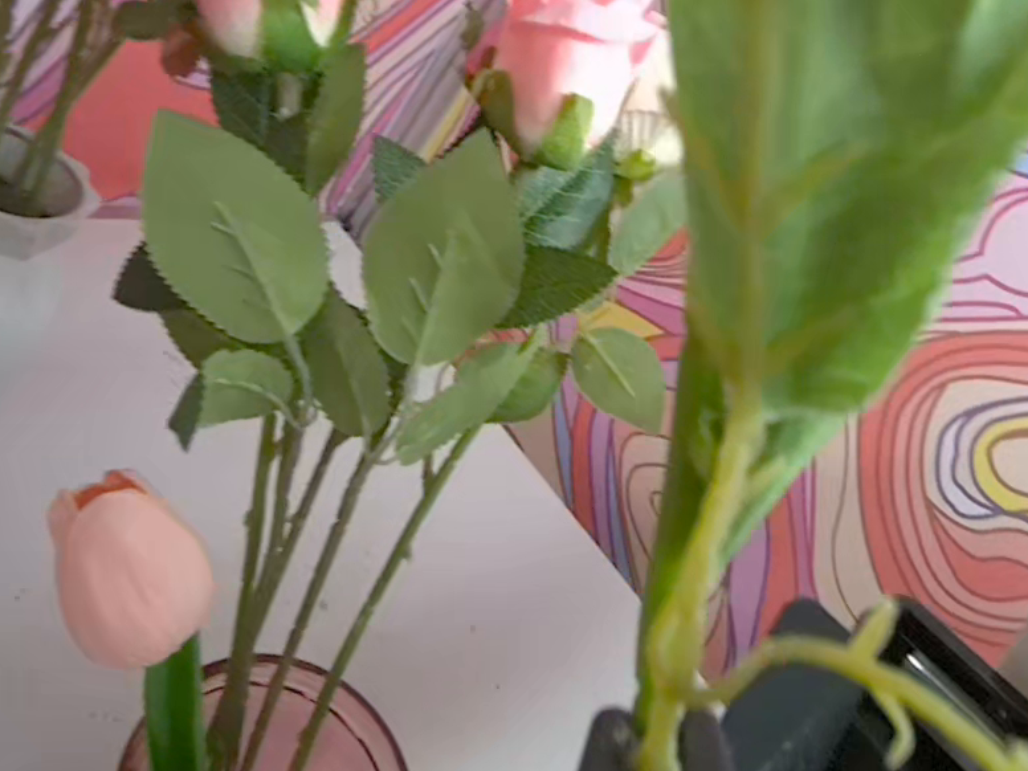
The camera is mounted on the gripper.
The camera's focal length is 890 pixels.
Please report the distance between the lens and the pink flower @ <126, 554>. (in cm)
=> It's about 22.0 centimeters away.
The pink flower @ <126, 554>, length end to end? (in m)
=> It's about 0.045 meters long.
